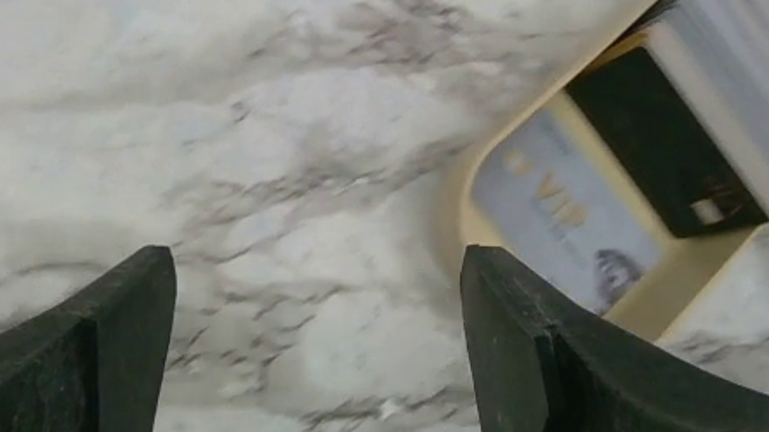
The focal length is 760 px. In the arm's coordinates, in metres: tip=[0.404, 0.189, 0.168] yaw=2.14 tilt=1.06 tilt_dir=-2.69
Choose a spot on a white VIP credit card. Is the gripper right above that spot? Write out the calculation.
White VIP credit card: at (561, 216)
Where the gripper would land: (254, 280)
Error right in the picture ~ 0.130 m
Error up in the picture ~ 0.027 m
Picture right, in the arm's axes = (cos(yaw), sin(yaw)) = (cos(2.14), sin(2.14)) = (-0.539, 0.842)
Picture up, in the arm's axes = (-sin(yaw), cos(yaw)) = (-0.842, -0.539)
Move = error right * picture right + error up * picture up = 0.130 * (-0.539, 0.842) + 0.027 * (-0.842, -0.539) = (-0.093, 0.095) m
New position = tip + move = (0.404, 0.189) + (-0.093, 0.095) = (0.311, 0.284) m
Distance to move = sqrt((-0.093)**2 + 0.095**2) = 0.133 m
Lined up (within 0.02 m)? 0.133 >= 0.02, so no
